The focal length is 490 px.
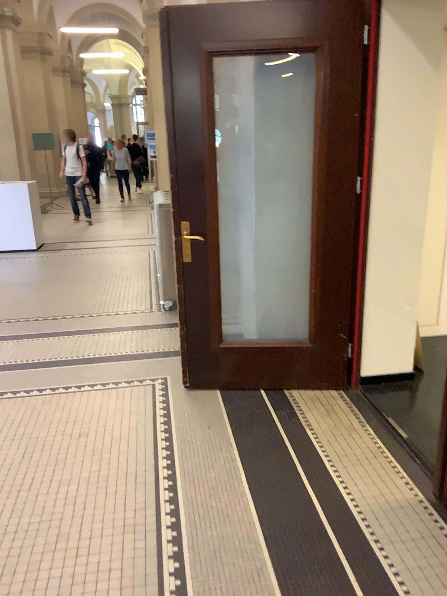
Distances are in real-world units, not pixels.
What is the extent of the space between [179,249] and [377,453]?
5.01 feet

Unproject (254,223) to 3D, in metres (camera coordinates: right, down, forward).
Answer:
(0.18, -0.45, 3.07)

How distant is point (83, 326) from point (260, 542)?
9.25ft

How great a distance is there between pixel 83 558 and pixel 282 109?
95.4 inches

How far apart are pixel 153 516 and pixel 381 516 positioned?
3.15ft

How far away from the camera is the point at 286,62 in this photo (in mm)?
2709

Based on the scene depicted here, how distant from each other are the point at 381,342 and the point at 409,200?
0.86 meters

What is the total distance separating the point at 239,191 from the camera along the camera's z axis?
348cm

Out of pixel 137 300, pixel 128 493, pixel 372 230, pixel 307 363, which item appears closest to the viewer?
pixel 128 493

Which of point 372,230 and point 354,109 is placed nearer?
point 354,109

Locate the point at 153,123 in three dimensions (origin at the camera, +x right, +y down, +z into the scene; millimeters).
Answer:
(-395, -964, 2758)

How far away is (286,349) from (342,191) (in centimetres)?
101

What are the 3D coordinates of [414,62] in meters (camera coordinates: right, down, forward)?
(0.99, -1.22, 2.58)

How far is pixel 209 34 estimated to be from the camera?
8.32 ft

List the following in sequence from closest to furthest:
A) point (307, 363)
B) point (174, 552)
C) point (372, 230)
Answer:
point (174, 552) → point (372, 230) → point (307, 363)

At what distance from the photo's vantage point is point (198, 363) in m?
3.09

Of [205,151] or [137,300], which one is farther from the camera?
[137,300]

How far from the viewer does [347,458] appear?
244 centimetres

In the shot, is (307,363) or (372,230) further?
(307,363)

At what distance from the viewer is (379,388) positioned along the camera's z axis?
10.1ft

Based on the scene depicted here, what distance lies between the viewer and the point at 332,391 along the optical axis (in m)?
3.08

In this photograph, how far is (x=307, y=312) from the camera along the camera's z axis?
3123 mm

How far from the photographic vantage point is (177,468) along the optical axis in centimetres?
240
